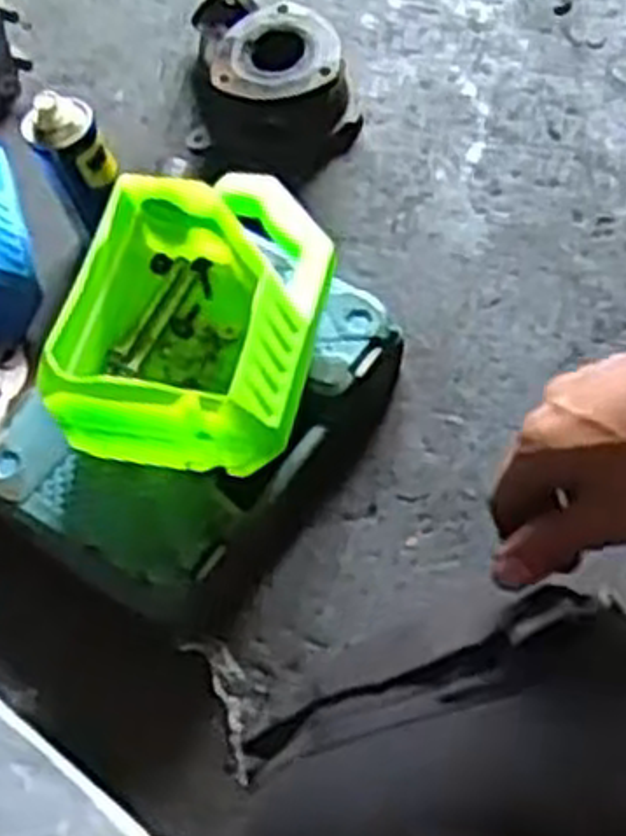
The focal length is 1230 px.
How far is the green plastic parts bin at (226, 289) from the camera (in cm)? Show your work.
Edges: (183, 179), (183, 471)
True span ≈ 20.2 cm
Span in pixels = 471 − 179 = 292 px
Depth = focal length × true span / span in pixels = 1230 × 20.2 / 292 = 85.1 cm
